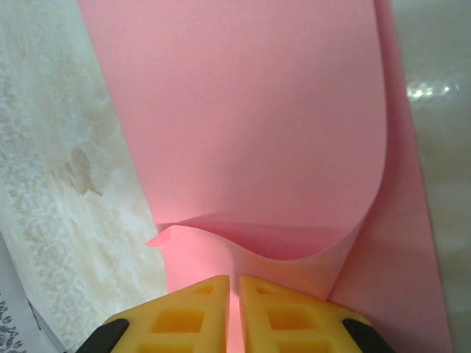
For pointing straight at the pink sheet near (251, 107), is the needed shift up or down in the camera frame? up
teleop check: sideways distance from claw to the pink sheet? 3 mm right
